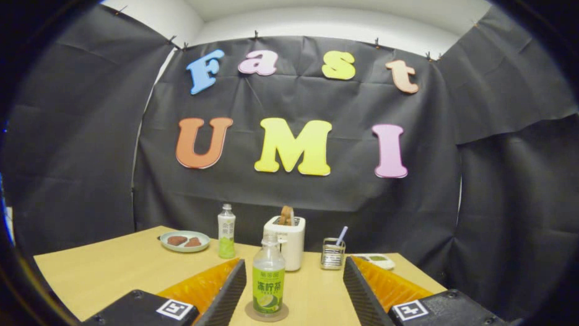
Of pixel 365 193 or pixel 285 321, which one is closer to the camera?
pixel 285 321

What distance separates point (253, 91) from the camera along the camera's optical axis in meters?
0.962

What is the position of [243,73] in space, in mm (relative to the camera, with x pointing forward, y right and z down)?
(992, -262, -580)

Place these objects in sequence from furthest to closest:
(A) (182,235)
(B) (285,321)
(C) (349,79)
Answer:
(C) (349,79) > (A) (182,235) > (B) (285,321)

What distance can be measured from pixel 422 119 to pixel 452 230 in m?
0.678

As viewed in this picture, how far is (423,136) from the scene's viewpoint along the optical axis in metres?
0.839

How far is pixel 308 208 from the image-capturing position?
32.14 inches

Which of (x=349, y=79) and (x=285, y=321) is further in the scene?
(x=349, y=79)

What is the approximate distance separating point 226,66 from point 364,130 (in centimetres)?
88.9

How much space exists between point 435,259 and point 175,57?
2.148 m

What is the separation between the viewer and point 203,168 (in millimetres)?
886

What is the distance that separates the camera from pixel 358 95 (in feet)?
3.062

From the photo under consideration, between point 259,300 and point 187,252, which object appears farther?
point 187,252

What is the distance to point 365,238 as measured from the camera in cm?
77.2

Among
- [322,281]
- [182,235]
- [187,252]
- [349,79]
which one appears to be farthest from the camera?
[349,79]

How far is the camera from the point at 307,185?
0.842 m

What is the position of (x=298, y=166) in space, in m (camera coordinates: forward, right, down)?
(0.865, 0.040, 0.016)

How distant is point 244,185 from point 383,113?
2.536 ft

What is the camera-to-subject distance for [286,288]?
1.371 ft

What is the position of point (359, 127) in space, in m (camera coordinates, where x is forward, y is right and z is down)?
(0.886, 0.325, -0.194)

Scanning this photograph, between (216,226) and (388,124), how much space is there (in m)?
0.986

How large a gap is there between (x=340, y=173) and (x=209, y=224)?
2.133 ft

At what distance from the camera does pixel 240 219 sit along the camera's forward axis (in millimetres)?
826
